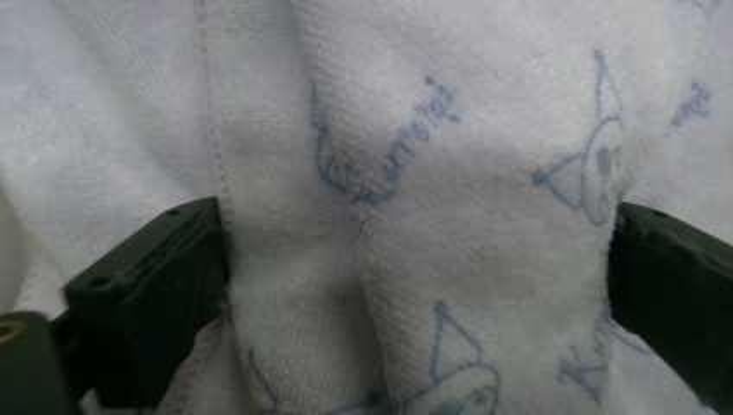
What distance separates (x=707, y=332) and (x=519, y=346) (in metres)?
0.031

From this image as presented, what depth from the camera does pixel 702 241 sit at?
6.9 cm

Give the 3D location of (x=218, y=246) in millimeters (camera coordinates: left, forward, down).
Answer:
(32, 82, 9)

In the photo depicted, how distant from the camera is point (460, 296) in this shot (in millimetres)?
71

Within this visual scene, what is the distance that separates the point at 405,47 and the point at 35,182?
85 millimetres

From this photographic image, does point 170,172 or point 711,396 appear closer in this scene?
point 711,396

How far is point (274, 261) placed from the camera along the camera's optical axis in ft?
0.271

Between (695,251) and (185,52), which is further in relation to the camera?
(185,52)

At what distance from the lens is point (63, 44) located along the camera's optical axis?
91mm

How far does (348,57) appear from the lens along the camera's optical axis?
0.070 m

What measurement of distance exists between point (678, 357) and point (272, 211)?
0.275ft

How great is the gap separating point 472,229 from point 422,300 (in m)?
0.016

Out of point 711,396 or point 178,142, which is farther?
point 178,142

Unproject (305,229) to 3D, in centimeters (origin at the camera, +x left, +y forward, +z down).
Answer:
(1.3, 8.0, 0.5)

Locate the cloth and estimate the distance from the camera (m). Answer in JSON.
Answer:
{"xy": [415, 225], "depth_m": 0.071}

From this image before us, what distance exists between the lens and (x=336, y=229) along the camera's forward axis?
0.079 m

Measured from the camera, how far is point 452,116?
0.069 m

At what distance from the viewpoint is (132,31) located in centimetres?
9.1
